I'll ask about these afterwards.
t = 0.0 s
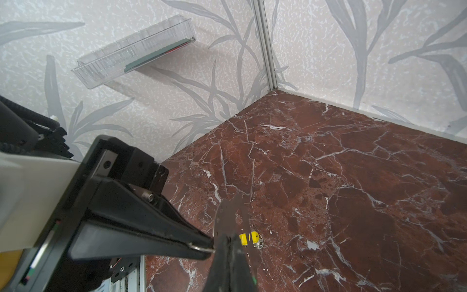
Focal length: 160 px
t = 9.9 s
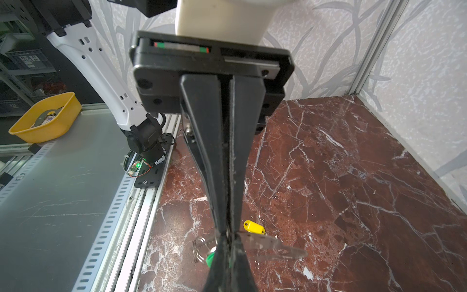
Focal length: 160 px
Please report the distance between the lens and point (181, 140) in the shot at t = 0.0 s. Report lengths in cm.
77.0 centimetres
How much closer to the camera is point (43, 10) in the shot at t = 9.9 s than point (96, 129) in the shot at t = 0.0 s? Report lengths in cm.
36.5 centimetres
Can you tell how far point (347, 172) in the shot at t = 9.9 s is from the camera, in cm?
44.7 centimetres
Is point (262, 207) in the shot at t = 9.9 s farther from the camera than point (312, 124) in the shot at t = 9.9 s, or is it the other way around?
Point (312, 124) in the shot at t = 9.9 s
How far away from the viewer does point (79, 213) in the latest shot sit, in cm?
43.4 centimetres
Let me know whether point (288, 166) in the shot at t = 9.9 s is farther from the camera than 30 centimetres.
Yes
